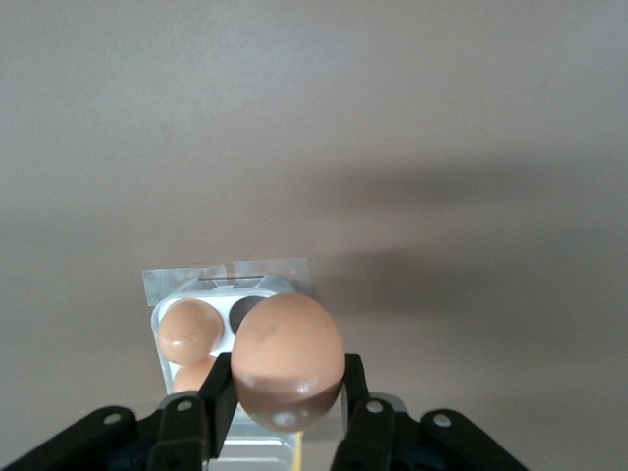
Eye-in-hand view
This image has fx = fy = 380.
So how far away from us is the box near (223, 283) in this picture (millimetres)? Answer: 294
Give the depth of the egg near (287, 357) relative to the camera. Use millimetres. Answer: 136
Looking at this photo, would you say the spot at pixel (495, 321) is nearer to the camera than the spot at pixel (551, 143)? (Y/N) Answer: N
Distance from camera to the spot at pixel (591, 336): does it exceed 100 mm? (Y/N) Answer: Y
